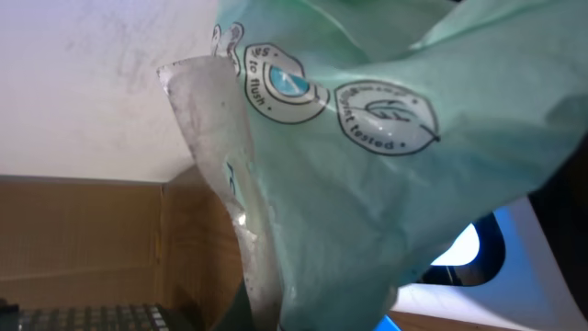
Checking: how far is point column 45, row 142 from my camera right now? Report lengths in inches. Digits only.

19.5

Is it point column 61, row 313 or point column 75, row 275 that's farther from the camera?

point column 75, row 275

whether point column 450, row 230 is farther from the viewer than point column 139, row 130
Answer yes or no.

no

